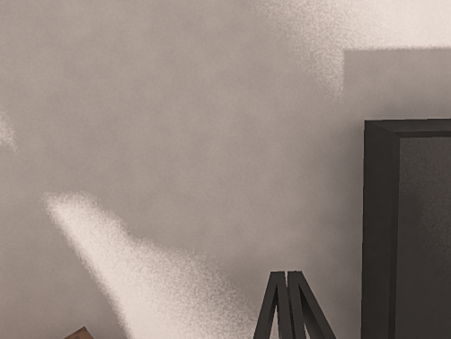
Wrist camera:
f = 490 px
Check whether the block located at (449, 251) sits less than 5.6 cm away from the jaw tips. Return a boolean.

True

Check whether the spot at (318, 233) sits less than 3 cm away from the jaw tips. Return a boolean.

True

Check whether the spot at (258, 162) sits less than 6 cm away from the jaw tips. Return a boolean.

True

